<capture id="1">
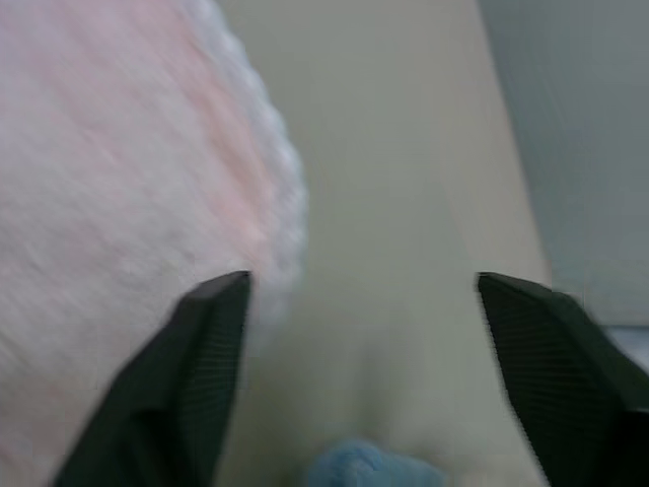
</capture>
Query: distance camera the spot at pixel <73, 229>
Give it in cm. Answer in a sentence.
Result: The depth of the spot at pixel <73, 229> is 8.2 cm.
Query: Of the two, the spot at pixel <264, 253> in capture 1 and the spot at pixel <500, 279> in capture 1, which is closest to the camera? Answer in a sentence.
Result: In the depth comparison of the spot at pixel <264, 253> in capture 1 and the spot at pixel <500, 279> in capture 1, the closer one is the spot at pixel <500, 279> in capture 1.
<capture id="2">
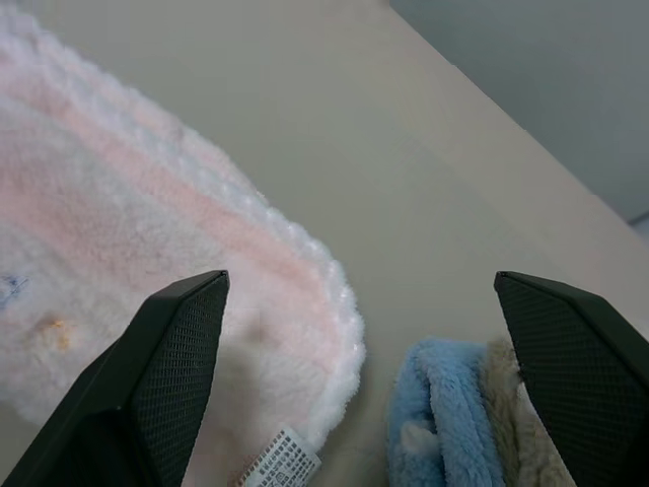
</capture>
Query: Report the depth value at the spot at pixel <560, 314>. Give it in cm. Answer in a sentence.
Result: The camera sees the spot at pixel <560, 314> at a depth of 7.7 cm.
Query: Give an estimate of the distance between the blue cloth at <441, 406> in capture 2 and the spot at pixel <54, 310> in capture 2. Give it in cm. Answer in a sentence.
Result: The direct distance between the blue cloth at <441, 406> in capture 2 and the spot at pixel <54, 310> in capture 2 works out to 11.0 cm.
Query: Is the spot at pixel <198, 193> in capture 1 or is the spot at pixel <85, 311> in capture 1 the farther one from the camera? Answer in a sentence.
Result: Between the spot at pixel <198, 193> in capture 1 and the spot at pixel <85, 311> in capture 1, the greater distance from the camera belongs to the spot at pixel <198, 193> in capture 1.
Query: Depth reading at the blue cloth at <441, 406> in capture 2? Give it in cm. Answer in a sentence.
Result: The blue cloth at <441, 406> in capture 2 sits 11.8 cm from the camera.
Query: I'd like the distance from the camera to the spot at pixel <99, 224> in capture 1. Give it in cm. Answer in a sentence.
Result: From where the picture was taken, the spot at pixel <99, 224> in capture 1 is about 8.6 cm away.
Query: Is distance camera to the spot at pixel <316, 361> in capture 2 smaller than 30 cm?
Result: yes
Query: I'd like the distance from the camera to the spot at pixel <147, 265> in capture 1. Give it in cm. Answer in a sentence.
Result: The z-distance from the camera to the spot at pixel <147, 265> in capture 1 is 9.2 cm.
